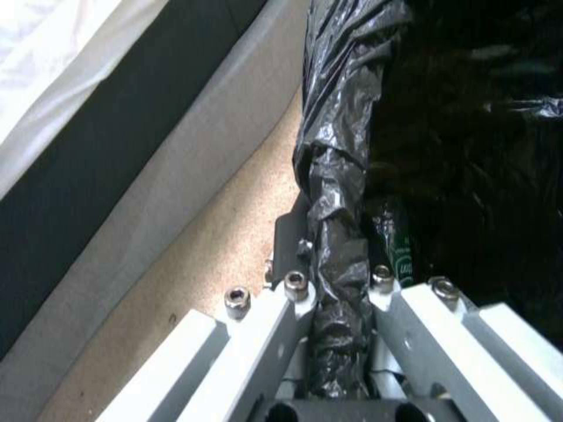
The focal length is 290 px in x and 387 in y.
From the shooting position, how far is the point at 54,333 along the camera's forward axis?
0.595 meters

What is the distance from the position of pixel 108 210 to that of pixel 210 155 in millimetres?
234

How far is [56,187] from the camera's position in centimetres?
41.7

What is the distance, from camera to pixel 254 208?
65.2cm

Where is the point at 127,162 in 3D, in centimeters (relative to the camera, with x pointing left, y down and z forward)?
(25.8, -6.2, 49.2)

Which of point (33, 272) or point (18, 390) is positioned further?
point (18, 390)

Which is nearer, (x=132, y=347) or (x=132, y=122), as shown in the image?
(x=132, y=122)

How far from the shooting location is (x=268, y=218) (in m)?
0.622

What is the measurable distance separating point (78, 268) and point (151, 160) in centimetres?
21.4

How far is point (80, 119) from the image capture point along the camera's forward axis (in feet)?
1.336

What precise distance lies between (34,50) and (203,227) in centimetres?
39.5

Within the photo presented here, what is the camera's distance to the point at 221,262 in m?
0.616

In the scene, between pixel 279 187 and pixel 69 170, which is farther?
pixel 279 187

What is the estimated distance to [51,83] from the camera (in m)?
0.362

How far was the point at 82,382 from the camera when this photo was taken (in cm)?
60.9

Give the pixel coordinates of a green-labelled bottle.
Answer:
[400, 257]

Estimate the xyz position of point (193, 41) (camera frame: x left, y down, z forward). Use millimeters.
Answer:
(159, -237, 541)

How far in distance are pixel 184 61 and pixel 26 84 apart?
24.4cm
